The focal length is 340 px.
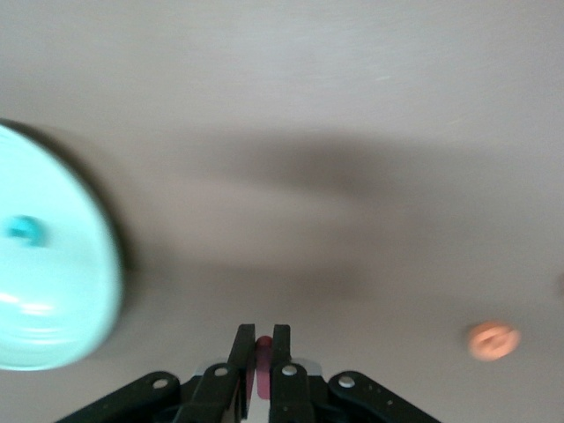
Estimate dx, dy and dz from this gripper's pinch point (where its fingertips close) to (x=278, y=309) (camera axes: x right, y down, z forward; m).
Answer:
(0.005, 0.009, 0.092)

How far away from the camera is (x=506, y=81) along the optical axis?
0.190 meters

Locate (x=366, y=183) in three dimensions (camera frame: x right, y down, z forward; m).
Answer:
(0.052, -0.020, 0.218)

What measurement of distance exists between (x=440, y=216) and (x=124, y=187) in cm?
21.4

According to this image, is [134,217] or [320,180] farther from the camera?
[134,217]

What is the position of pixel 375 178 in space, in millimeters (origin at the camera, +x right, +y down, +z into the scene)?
(58, -23, 216)

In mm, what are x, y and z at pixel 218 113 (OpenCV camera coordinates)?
(-41, -64, 214)

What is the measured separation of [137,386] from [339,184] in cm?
15.8

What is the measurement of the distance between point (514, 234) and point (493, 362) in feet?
0.334

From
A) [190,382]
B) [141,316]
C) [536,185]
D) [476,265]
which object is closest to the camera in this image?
[190,382]

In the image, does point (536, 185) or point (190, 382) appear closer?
point (190, 382)

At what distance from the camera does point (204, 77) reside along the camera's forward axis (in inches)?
8.20

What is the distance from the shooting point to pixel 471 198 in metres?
0.213

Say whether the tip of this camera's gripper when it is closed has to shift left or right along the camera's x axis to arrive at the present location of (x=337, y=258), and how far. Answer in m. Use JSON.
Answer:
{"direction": "right", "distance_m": 0.047}

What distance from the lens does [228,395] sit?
103mm

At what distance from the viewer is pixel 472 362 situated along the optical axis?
25.1 cm

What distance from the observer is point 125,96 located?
218mm

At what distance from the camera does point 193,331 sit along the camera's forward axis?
0.891ft

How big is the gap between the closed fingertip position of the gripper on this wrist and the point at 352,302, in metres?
0.102

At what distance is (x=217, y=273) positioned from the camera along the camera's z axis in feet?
0.825

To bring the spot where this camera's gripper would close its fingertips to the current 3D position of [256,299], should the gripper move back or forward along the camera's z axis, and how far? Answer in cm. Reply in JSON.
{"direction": "forward", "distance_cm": 9.1}

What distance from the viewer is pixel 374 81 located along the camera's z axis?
7.79 inches

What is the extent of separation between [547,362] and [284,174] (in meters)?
0.232

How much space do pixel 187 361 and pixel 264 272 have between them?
0.110 metres

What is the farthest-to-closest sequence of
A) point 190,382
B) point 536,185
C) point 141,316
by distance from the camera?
point 141,316
point 536,185
point 190,382

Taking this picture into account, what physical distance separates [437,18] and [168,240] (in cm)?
21.8
